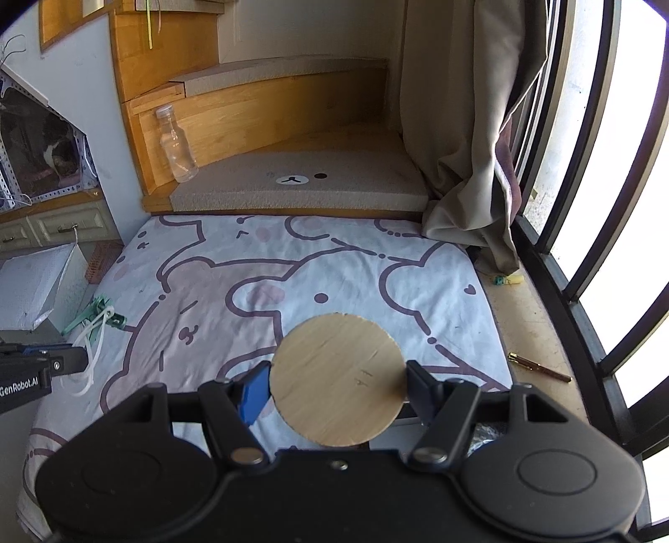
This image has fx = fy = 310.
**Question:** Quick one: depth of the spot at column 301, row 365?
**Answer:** 130 millimeters

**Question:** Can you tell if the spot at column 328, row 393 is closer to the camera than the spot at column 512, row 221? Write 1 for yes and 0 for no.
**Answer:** 1

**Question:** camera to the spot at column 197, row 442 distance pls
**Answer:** 300 millimeters

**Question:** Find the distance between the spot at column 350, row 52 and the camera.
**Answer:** 803 millimeters

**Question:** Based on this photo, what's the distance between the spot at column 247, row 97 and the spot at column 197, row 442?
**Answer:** 717 millimeters

